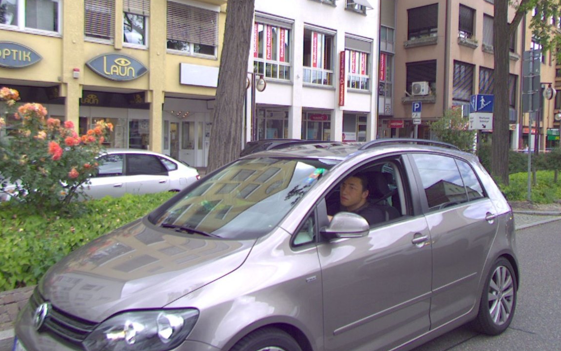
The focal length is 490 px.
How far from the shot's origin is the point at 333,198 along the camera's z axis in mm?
4270

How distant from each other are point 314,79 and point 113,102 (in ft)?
37.0

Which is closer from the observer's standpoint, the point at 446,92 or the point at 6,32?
the point at 6,32

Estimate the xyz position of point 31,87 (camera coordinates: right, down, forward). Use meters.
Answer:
(-9.21, -3.12, 17.60)

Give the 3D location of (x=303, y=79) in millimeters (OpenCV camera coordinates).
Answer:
(1249, -5155, 27064)

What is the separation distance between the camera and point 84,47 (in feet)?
54.6

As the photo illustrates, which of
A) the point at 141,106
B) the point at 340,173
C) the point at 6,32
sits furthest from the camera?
the point at 141,106

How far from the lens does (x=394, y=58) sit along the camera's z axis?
30999 millimetres

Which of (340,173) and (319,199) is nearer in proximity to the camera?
(340,173)

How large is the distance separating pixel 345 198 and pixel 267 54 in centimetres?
1953

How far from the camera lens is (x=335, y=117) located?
2577cm

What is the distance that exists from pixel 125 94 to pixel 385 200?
1817cm

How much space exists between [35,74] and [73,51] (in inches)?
59.1

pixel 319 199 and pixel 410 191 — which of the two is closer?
pixel 410 191

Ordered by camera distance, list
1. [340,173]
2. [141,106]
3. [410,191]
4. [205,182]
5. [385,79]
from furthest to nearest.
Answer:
[385,79], [141,106], [205,182], [410,191], [340,173]

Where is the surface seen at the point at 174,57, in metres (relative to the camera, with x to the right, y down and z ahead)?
(-4.23, -4.52, 19.11)

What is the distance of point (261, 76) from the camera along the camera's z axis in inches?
874

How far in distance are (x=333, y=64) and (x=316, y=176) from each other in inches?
921

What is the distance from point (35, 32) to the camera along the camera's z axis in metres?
15.6

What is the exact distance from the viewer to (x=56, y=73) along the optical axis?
16.1 metres

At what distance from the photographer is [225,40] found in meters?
7.64

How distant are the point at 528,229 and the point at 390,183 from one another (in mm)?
6979

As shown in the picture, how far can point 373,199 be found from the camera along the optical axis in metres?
3.65
